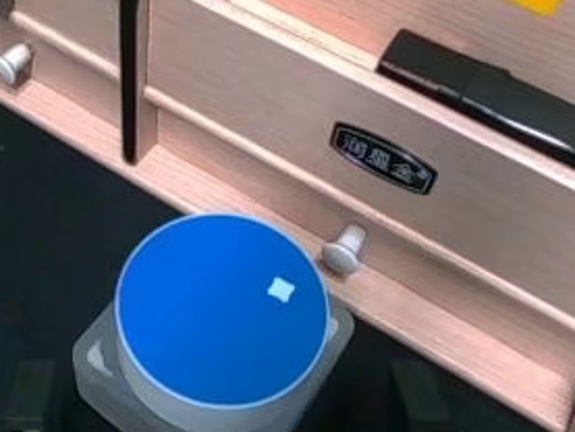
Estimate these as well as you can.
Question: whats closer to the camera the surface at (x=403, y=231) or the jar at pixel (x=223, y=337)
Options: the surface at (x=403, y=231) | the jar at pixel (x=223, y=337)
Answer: the jar at pixel (x=223, y=337)

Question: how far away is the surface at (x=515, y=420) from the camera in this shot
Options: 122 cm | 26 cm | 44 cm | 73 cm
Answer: 26 cm

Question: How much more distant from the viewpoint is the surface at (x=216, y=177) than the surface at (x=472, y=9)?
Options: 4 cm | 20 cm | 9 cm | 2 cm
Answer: 4 cm

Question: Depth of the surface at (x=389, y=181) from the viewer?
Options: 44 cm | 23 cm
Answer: 23 cm

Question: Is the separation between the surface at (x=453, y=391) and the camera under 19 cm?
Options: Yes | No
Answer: No

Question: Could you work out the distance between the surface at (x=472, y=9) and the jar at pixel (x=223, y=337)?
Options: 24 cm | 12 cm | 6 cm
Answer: 12 cm

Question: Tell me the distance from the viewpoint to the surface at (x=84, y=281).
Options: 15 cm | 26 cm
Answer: 26 cm

